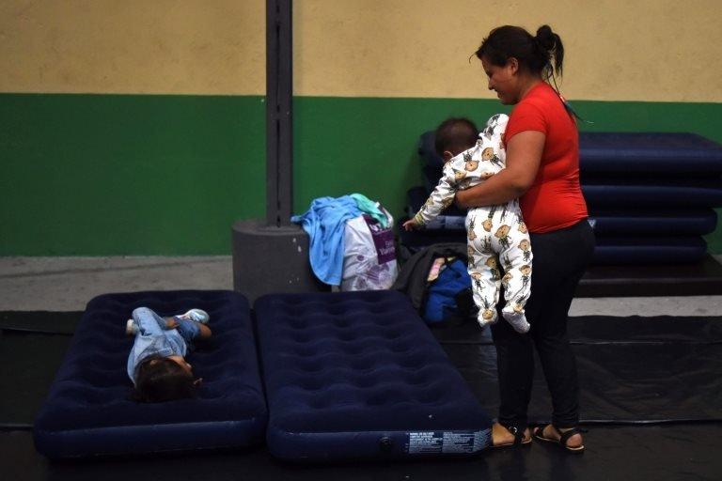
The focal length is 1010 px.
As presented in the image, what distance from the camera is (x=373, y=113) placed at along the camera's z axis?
6.14 meters

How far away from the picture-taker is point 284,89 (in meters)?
5.21

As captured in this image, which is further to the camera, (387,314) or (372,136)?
(372,136)

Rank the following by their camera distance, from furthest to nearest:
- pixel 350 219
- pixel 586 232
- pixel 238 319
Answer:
pixel 350 219
pixel 238 319
pixel 586 232

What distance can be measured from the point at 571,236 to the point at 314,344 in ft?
4.23

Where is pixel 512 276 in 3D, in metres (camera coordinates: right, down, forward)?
(0.51, 0.12, 3.42)

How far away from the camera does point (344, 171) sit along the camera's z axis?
6.23 metres

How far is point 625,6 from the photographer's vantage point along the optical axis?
19.9 ft

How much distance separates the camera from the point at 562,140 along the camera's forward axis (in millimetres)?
3328

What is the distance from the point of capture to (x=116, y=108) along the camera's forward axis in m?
6.05

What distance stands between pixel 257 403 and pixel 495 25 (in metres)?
3.32

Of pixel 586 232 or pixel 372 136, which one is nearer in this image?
pixel 586 232

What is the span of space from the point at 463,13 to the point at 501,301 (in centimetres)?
294

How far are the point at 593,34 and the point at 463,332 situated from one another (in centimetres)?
225

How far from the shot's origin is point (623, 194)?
566 centimetres

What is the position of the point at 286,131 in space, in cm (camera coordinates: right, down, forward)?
(-39, -57, 528)

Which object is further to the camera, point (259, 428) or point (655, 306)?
point (655, 306)

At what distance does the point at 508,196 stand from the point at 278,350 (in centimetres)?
127

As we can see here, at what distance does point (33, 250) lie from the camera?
6.21 m

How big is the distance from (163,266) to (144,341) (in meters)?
2.30

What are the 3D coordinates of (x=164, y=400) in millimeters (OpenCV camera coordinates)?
(-706, 575, 3635)

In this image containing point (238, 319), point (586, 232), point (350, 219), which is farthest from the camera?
point (350, 219)

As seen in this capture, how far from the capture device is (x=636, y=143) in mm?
5805
